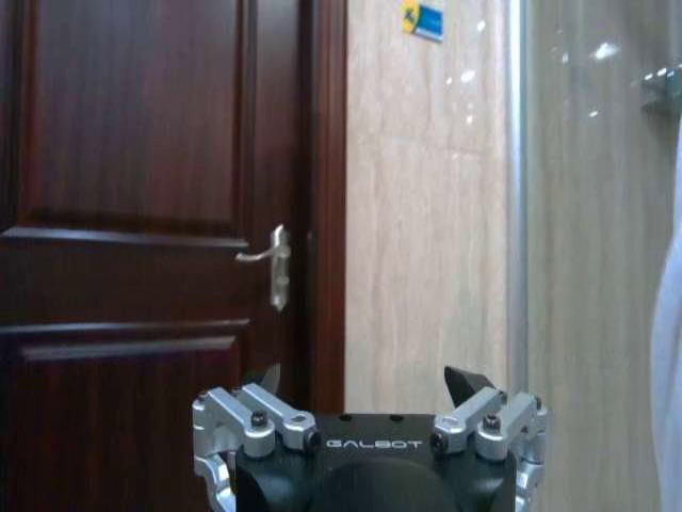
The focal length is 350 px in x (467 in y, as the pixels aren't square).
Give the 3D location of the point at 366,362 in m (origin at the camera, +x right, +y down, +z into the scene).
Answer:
(0.042, 0.170, 0.775)

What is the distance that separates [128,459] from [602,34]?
1.606m

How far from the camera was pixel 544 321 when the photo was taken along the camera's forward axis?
980 millimetres

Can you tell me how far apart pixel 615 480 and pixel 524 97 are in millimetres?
939

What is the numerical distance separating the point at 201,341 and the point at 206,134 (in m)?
0.334

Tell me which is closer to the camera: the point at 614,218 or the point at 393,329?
the point at 393,329

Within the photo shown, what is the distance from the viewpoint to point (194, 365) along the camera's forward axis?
731mm

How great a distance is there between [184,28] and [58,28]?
8.71 inches

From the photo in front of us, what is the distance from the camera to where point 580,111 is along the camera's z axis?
43.18 inches

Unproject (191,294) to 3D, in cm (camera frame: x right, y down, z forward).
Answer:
(-32.8, 5.6, 73.3)

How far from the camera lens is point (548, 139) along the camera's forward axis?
3.365 feet

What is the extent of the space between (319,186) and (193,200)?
0.884ft

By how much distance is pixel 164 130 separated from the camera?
2.380ft

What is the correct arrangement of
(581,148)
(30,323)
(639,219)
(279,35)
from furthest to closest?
1. (639,219)
2. (581,148)
3. (279,35)
4. (30,323)

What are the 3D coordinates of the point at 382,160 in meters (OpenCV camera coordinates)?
(0.081, -0.173, 0.809)

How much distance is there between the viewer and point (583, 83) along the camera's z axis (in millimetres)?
1109

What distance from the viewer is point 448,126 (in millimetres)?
884

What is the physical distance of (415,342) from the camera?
32.40 inches

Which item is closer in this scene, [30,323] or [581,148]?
[30,323]

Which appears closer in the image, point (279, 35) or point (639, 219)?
point (279, 35)

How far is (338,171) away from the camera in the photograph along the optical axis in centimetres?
74.8

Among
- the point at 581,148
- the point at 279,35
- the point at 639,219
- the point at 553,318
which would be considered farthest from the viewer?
the point at 639,219

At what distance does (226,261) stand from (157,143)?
229mm
